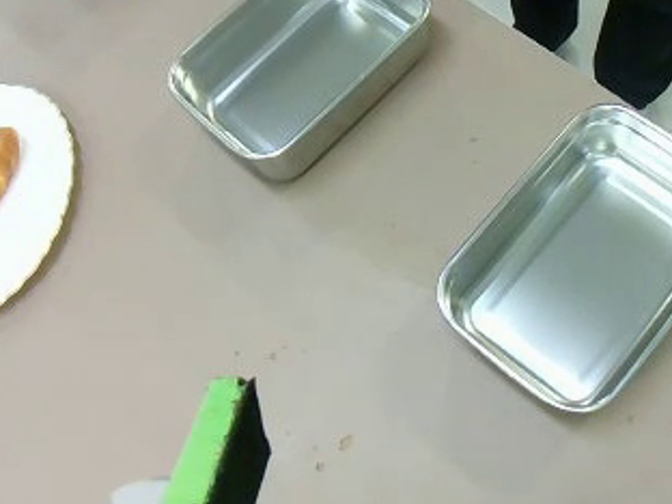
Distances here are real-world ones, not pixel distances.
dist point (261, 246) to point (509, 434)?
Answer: The real-world distance between point (261, 246) and point (509, 434) is approximately 21.7 cm.
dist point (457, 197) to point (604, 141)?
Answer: The real-world distance between point (457, 197) and point (604, 141) is approximately 10.9 cm.
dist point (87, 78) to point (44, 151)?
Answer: The real-world distance between point (87, 78) and point (44, 151) is approximately 8.2 cm.
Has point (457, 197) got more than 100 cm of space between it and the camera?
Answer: Nope.
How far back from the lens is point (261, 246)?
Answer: The camera sees point (261, 246) at a depth of 56.0 cm.
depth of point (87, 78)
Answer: Point (87, 78) appears at a camera distance of 65.7 cm.
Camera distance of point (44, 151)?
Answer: The distance between the lens and point (44, 151) is 62.1 cm.
